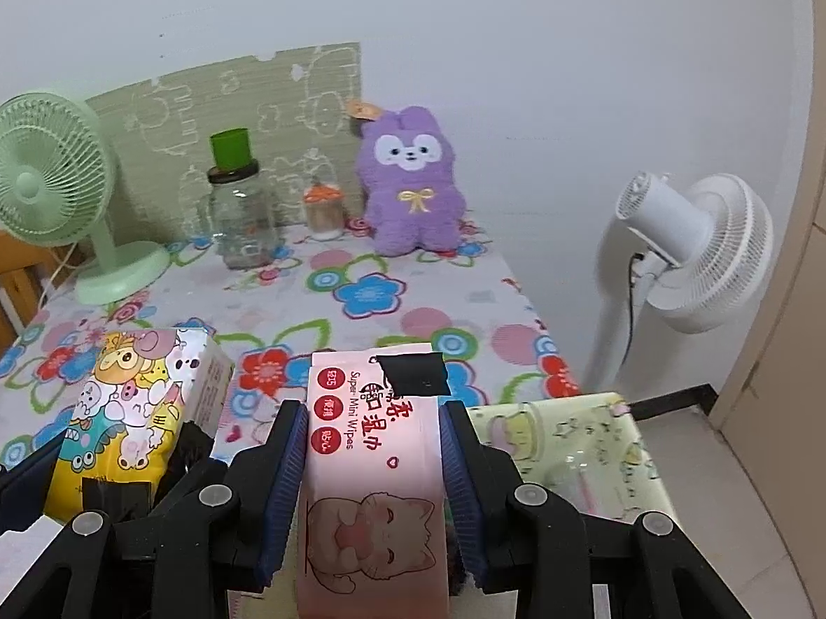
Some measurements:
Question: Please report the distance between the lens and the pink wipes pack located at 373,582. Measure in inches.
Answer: 3.7

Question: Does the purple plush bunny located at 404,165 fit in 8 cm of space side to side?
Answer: Nope

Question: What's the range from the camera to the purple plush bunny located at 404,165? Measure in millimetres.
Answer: 547

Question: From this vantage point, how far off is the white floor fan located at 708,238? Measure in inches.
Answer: 20.4

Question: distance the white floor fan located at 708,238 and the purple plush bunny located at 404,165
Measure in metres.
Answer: 0.490

